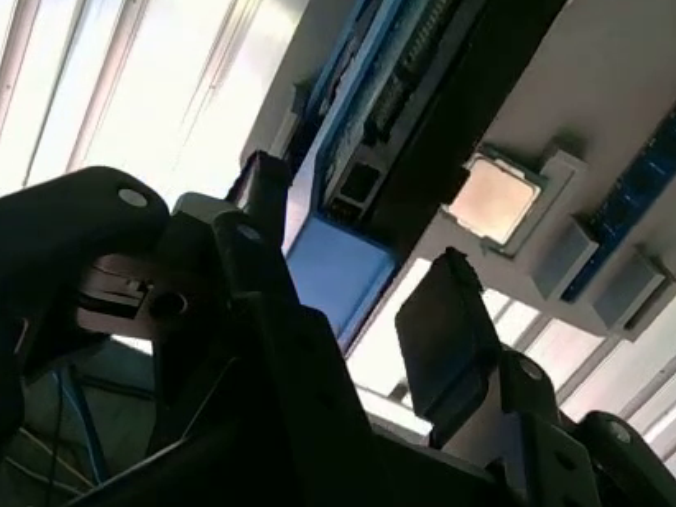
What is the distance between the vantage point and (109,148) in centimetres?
29.4

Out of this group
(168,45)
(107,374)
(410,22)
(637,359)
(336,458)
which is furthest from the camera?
(107,374)

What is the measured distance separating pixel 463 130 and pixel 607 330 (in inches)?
9.39

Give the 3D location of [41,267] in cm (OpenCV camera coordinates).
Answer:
(-4.0, 0.2, 8.6)

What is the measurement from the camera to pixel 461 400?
12.4 cm

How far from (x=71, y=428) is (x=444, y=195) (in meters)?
1.444

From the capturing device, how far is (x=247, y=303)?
0.308 ft

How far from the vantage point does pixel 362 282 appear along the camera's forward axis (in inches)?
5.58

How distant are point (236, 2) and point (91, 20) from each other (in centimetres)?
6.1

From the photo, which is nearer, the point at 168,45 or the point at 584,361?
the point at 168,45

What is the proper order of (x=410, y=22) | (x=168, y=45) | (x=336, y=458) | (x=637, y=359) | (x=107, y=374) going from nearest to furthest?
(x=336, y=458) → (x=410, y=22) → (x=168, y=45) → (x=637, y=359) → (x=107, y=374)

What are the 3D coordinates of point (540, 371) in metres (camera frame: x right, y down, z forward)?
(0.039, 0.023, 0.127)

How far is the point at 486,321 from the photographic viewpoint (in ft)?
0.443

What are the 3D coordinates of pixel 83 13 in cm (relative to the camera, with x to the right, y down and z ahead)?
(-10.6, -9.9, 26.7)

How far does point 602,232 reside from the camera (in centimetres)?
28.9

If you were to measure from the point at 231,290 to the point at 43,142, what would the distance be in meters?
0.234

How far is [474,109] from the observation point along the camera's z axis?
0.425 ft

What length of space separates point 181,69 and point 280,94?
4.4 cm

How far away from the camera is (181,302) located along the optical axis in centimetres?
10.8

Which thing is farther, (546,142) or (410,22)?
(546,142)

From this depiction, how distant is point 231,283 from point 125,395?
4.482 ft

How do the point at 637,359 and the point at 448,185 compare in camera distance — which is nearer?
the point at 448,185

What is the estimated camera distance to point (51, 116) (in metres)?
0.287
